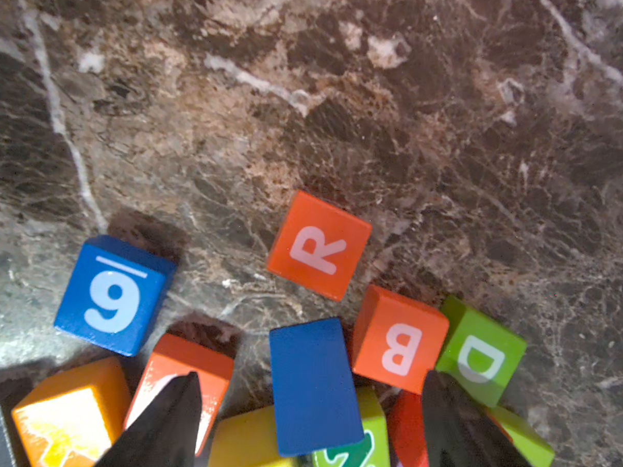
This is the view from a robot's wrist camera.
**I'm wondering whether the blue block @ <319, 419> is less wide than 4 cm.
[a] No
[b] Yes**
[b] Yes

